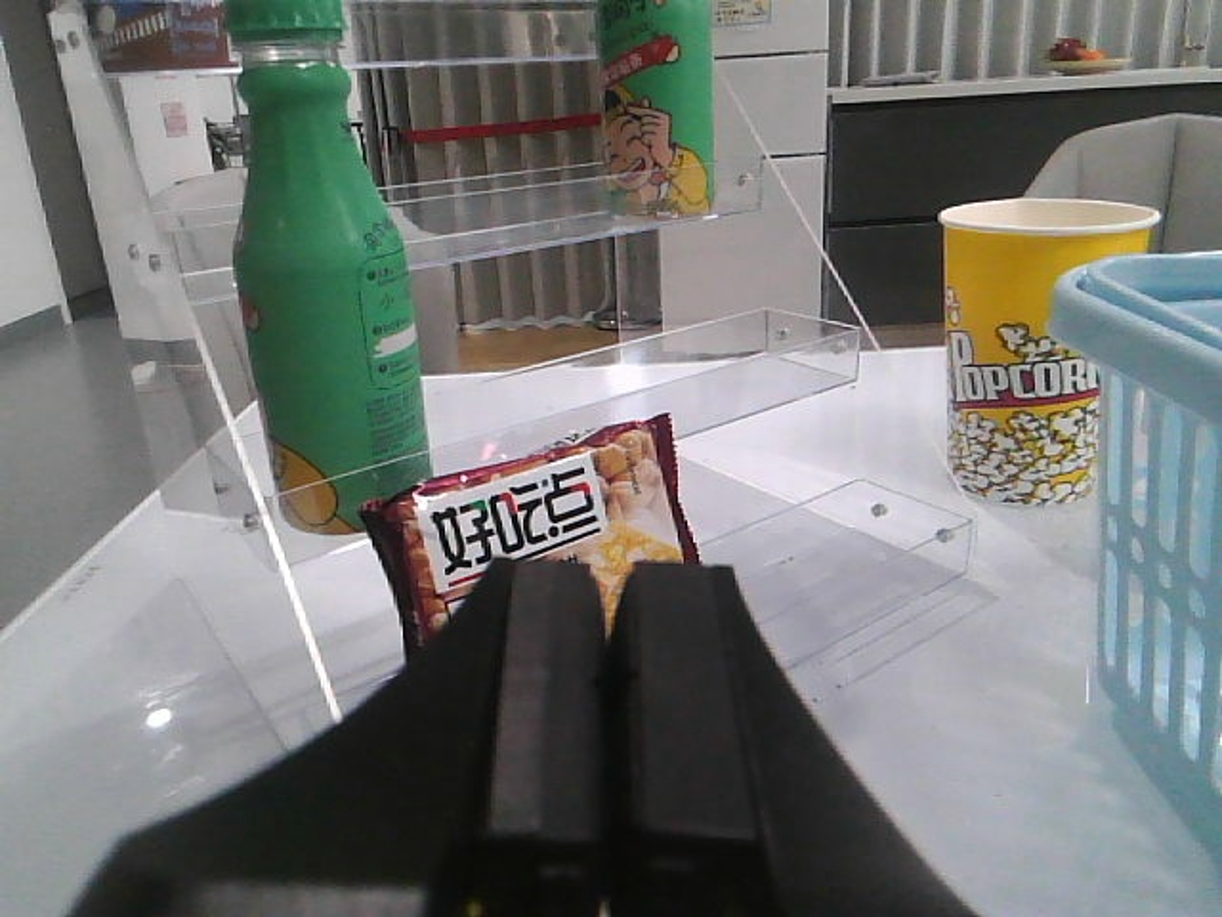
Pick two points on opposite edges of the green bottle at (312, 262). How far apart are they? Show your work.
Physical size ≈ 6.5 cm
Edges: (233, 277), (404, 245)
Size in pixels = sqrt((404 - 233)^2 + (277 - 245)^2) = 174 px
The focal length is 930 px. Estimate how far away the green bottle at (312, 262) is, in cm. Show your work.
Distance = focal length * physical size / size in pixels = 930 * 6.5 / 174 = 34.7 cm
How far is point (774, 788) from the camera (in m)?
0.073
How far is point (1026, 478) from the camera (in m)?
0.582
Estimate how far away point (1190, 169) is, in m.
1.509
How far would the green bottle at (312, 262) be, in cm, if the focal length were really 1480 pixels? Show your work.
Distance = focal length * physical size / size in pixels = 1480 * 6.5 / 174 = 55.3 cm
